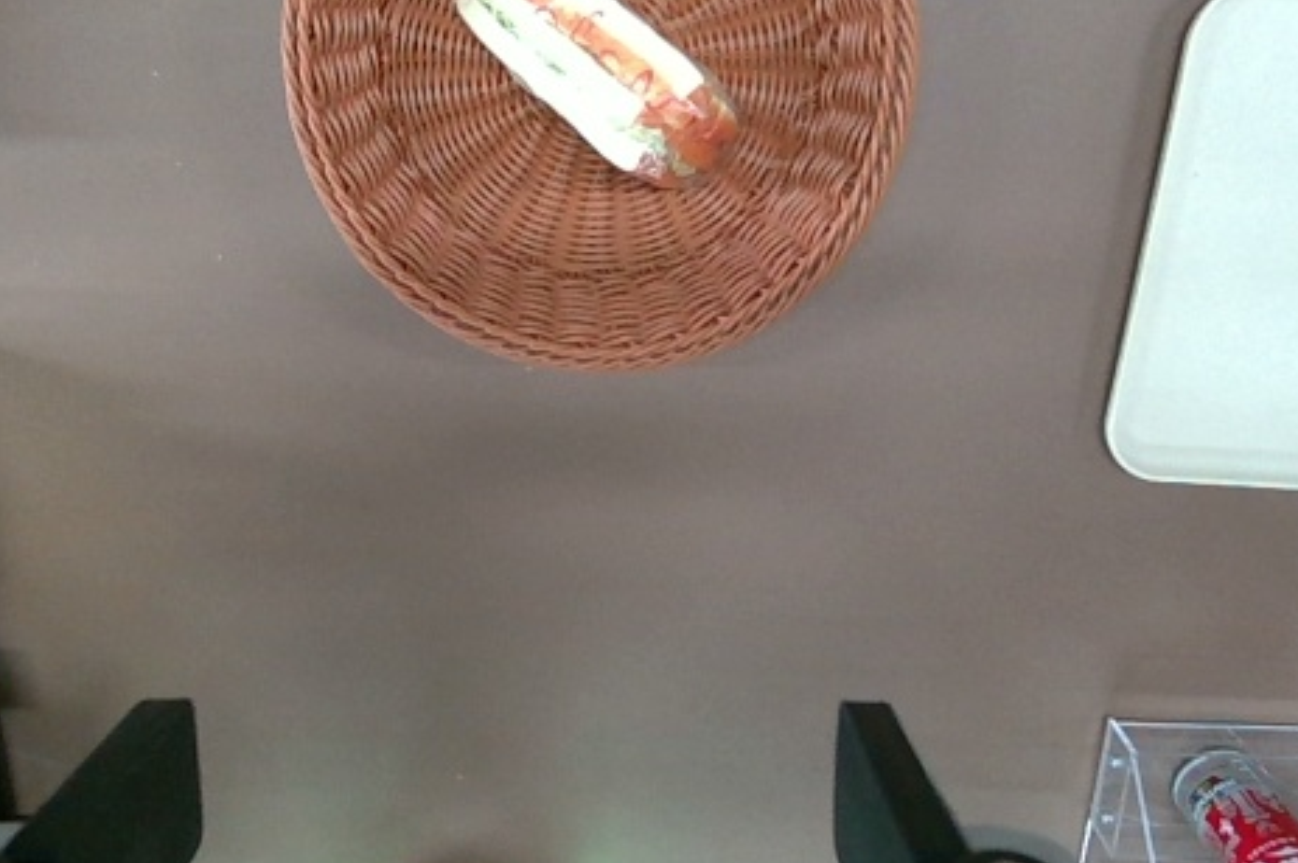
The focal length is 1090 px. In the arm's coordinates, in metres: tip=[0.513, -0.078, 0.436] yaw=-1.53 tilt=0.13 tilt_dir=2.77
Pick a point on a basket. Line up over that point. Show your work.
Basket: at (407, 219)
Going straight down, the gripper lands at: (620, 243)
Error right in the picture ≈ -0.107 m
Error up in the picture ≈ 0.015 m
Picture right, in the arm's axes = (cos(yaw), sin(yaw)) = (cos(-1.53), sin(-1.53)) = (0.041, -0.999)
Picture up, in the arm's axes = (-sin(yaw), cos(yaw)) = (0.999, 0.041)
Move = error right × picture right + error up × picture up = -0.107 × (0.041, -0.999) + 0.015 × (0.999, 0.041) = (0.011, 0.108) m
Goal = tip + move = (0.513, -0.078) + (0.011, 0.108) = (0.524, 0.030) m
Distance to move = √(0.011² + 0.108²) = 0.109 m
Lined up before moving (within 0.02 m)? 0.109 ≥ 0.02, so no
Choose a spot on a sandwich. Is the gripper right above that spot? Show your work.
Sandwich: at (595, 57)
Going straight down, the gripper lands at: (620, 243)
Error right in the picture ≈ -0.007 m
Error up in the picture ≈ 0.094 m
Picture right, in the arm's axes = (cos(yaw), sin(yaw)) = (cos(-1.53), sin(-1.53)) = (0.041, -0.999)
Picture up, in the arm's axes = (-sin(yaw), cos(yaw)) = (0.999, 0.041)
Move = error right × picture right + error up × picture up = -0.007 × (0.041, -0.999) + 0.094 × (0.999, 0.041) = (0.094, 0.011) m
Goal = tip + move = (0.513, -0.078) + (0.094, 0.011) = (0.607, -0.067) m
Distance to move = √(0.094² + 0.011²) = 0.095 m
Lined up (within 0.02 m)? 0.095 ≥ 0.02, so no
